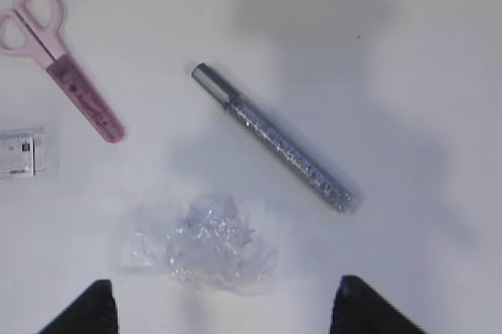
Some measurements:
[request] Sorting detections by x ascending, would the pink scissors come before or after an object sitting exactly at the image centre?
[reply] Before.
[request] Relative to the pink scissors, is a leftward gripper move in the camera view a move away from or toward it?
[reply] Toward.
